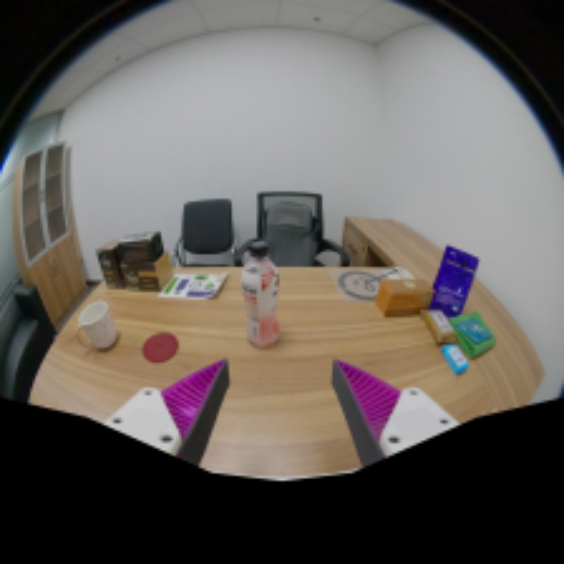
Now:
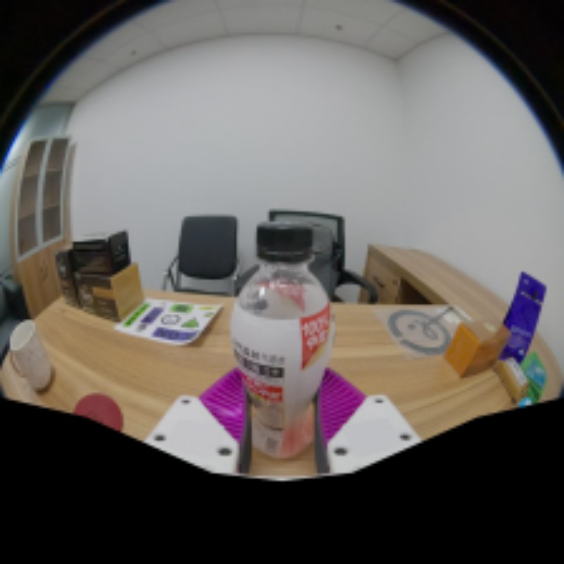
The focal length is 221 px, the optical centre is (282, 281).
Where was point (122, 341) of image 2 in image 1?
[166, 302]
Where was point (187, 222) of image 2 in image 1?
[188, 207]
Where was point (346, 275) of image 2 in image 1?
[324, 244]
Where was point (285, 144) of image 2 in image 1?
[269, 132]
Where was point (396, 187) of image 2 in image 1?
[373, 164]
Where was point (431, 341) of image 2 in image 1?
[369, 292]
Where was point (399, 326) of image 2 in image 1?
[346, 281]
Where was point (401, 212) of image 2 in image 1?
[378, 186]
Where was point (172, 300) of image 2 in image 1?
[193, 273]
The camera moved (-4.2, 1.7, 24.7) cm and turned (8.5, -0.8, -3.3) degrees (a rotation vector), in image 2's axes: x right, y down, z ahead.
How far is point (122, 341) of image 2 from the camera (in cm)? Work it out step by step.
In image 1: (166, 302)
Lens distortion: too large to triangulate
Depth by eye ~ 29.6 cm
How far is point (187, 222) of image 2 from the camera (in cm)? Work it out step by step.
In image 1: (188, 207)
Lens distortion: too large to triangulate
Depth by eye ~ 126.2 cm
